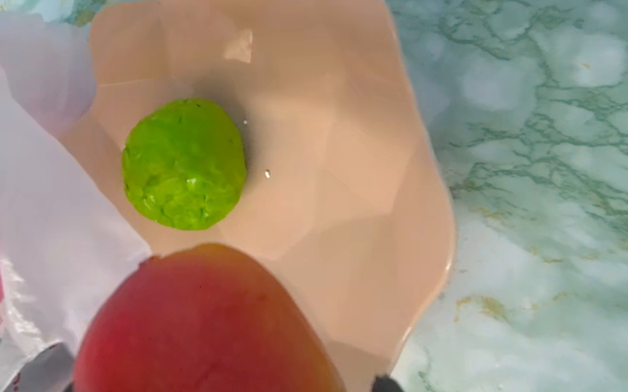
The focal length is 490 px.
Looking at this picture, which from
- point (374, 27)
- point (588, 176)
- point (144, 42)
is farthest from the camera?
point (144, 42)

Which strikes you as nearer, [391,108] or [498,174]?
[391,108]

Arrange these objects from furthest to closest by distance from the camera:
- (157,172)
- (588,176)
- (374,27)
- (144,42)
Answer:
(144,42), (157,172), (588,176), (374,27)

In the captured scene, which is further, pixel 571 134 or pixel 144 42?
pixel 144 42

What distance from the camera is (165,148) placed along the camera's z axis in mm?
253

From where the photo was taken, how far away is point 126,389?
0.07 m

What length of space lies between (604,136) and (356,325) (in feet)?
0.42

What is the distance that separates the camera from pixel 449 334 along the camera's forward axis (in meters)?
0.26

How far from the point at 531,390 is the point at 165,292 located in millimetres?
213

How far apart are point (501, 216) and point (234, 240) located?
147 millimetres

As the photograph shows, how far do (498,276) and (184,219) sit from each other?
15.7cm

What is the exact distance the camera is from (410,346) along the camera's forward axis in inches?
10.67

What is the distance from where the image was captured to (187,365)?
0.246ft

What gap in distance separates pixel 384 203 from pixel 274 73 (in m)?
0.10

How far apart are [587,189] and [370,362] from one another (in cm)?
11.4

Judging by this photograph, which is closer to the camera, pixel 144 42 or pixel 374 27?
pixel 374 27

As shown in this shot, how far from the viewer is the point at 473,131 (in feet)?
0.82

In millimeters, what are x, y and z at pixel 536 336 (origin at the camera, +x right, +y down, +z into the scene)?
(93, 55, 246)

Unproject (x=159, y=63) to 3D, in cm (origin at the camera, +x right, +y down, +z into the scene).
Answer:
(-9.9, -8.1, 30.1)

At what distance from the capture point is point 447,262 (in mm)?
191

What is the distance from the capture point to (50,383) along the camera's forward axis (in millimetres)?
174

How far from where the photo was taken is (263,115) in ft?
0.96

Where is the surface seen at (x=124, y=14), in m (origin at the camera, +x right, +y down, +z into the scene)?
(-0.116, -0.105, 0.279)
